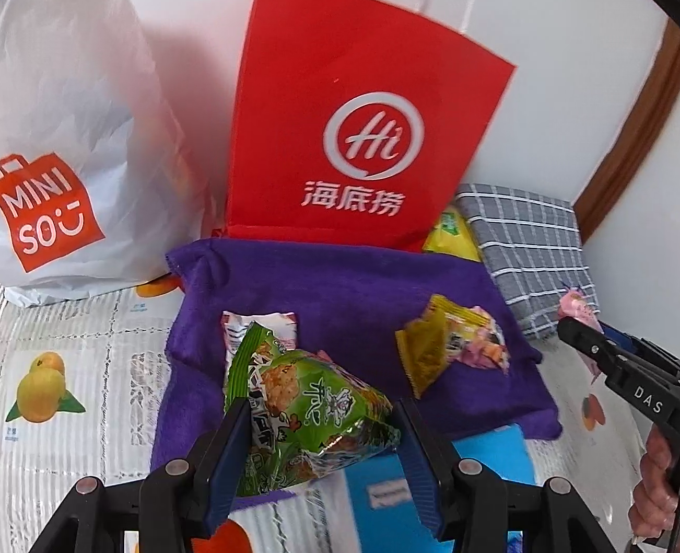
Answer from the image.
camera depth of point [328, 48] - 18.5 centimetres
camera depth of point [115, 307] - 24.1 centimetres
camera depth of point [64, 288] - 21.2 centimetres
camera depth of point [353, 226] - 32.0 centimetres
